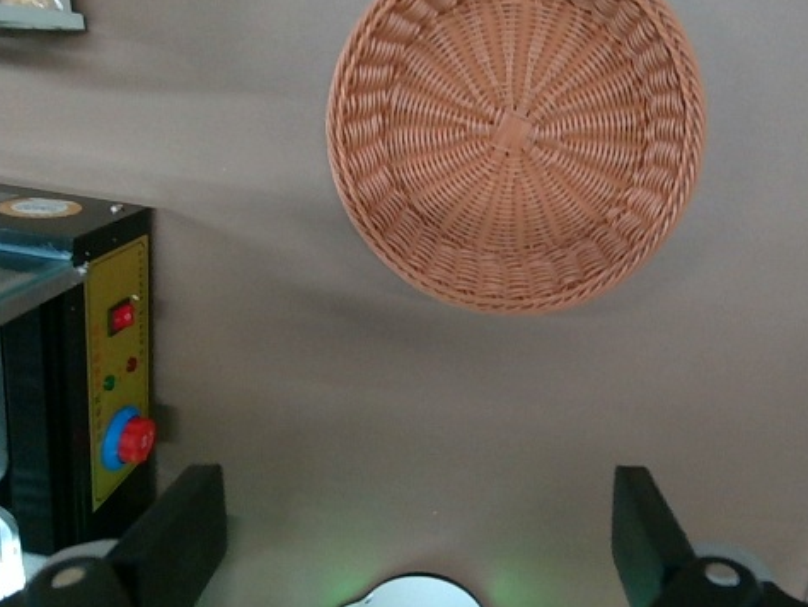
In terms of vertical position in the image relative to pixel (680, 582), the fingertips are further up.
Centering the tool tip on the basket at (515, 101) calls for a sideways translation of 1.9 inches to the right.
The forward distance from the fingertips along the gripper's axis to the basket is 16.1 inches.
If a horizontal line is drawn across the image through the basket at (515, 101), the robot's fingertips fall below it.
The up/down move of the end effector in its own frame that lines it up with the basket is 4.8 inches up.
